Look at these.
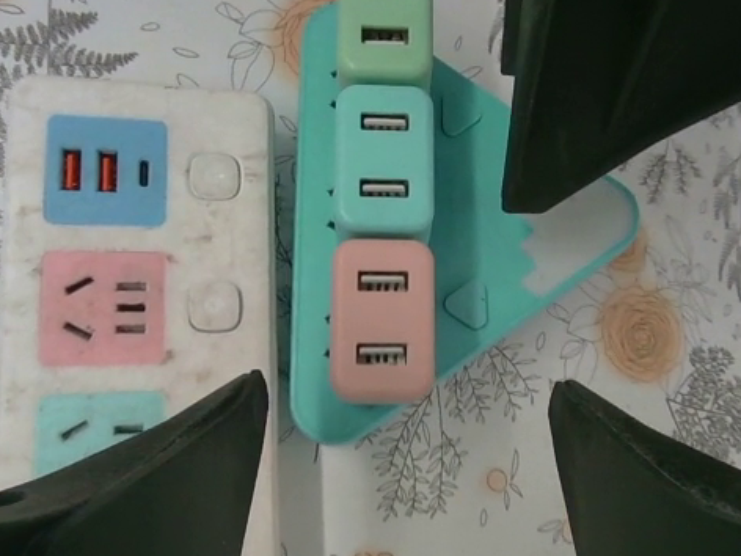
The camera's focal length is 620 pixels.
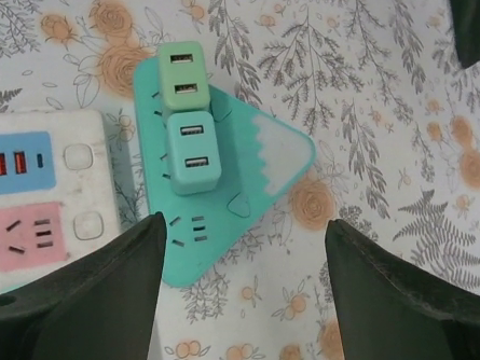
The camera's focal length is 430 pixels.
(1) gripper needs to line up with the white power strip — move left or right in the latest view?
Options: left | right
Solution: left
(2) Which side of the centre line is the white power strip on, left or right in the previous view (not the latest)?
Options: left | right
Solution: left
